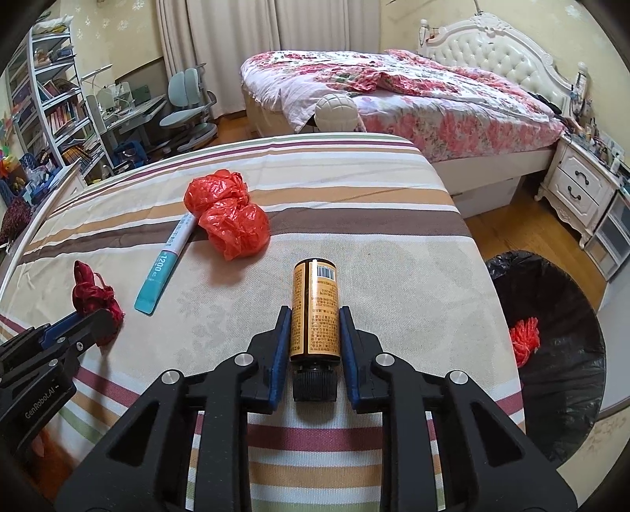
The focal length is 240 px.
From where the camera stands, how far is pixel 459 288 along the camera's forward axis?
13.7cm

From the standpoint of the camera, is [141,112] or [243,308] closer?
[243,308]

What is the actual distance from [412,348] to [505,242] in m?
1.25

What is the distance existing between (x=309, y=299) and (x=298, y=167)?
0.17 m

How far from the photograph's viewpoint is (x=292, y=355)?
3.90 inches

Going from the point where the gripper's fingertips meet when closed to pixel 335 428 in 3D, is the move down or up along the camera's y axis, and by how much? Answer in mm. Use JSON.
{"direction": "down", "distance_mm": 45}

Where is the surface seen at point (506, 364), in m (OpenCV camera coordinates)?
(0.114, 0.066, 0.100)

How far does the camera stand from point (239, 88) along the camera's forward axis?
2.11 meters

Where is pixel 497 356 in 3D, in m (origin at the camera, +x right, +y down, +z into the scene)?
(0.108, 0.061, 0.105)

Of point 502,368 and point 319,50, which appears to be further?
point 319,50

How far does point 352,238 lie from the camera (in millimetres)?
168

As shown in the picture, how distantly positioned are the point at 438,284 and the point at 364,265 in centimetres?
5.0

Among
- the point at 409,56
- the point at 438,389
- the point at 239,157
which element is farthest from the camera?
the point at 409,56

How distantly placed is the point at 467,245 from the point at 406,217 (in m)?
0.05

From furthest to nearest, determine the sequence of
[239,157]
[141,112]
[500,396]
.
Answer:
[141,112]
[239,157]
[500,396]

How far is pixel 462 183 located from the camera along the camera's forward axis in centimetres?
79.9

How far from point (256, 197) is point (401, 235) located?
0.414 ft

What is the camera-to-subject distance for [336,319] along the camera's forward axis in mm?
110

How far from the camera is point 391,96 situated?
1.656 feet

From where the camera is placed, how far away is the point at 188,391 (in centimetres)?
6.3

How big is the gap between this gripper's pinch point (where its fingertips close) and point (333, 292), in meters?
0.02

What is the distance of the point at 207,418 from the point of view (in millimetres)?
49

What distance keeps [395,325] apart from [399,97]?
24.13 inches

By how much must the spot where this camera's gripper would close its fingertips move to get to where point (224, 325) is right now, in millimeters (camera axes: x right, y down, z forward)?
(-55, 5, 1)

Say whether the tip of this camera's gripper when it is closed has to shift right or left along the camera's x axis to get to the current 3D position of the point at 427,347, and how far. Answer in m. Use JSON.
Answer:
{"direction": "right", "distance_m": 0.060}

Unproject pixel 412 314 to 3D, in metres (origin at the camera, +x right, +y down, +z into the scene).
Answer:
(0.055, 0.034, 0.129)

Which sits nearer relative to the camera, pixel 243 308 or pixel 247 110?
pixel 243 308
